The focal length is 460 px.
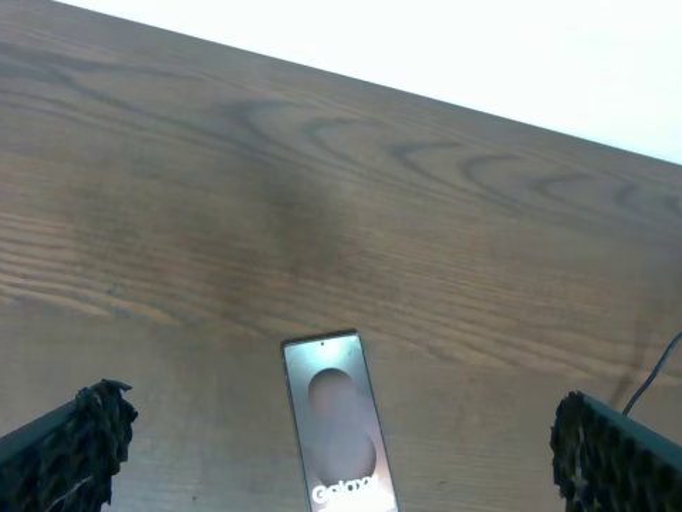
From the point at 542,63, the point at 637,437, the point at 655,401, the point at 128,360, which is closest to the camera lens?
the point at 637,437

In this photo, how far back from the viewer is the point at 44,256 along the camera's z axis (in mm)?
410

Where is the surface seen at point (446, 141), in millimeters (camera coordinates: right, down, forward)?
(136, -147, 594)

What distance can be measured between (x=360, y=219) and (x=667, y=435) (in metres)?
0.414

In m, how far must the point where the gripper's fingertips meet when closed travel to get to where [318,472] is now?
0.340

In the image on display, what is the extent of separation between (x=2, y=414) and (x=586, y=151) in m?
0.739

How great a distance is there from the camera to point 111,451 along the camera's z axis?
0.318 ft

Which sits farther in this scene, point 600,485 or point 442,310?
point 442,310

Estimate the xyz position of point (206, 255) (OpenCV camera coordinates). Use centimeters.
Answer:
(-13.1, -0.1, 44.9)

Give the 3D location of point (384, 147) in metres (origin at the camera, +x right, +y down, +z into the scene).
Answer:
(0.053, -0.132, 0.562)

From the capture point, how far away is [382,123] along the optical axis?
0.577m

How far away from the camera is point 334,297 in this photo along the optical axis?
18.36 inches

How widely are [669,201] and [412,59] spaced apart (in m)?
0.434

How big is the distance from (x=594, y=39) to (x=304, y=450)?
0.540 meters

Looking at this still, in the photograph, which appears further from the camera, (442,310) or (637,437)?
(442,310)

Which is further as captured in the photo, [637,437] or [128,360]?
[128,360]

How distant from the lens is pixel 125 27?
0.533 m

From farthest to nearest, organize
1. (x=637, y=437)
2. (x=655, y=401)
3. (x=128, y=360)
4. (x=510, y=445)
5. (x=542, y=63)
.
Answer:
(x=542, y=63) > (x=655, y=401) > (x=510, y=445) > (x=128, y=360) > (x=637, y=437)

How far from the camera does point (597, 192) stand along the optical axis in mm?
630

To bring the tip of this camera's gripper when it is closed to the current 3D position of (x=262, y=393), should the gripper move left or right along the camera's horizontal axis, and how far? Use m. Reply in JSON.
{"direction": "left", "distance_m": 0.070}

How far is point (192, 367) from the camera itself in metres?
0.405

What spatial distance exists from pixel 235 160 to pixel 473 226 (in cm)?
28.6

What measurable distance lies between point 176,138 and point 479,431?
43.2 centimetres

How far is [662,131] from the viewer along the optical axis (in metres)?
0.647

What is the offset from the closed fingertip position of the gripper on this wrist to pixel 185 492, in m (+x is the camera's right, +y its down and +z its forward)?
(-0.123, 0.155, 0.271)

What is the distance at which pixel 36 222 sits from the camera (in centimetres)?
42.0

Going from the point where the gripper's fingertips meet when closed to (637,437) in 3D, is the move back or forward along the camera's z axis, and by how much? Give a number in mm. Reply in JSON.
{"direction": "back", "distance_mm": 20}
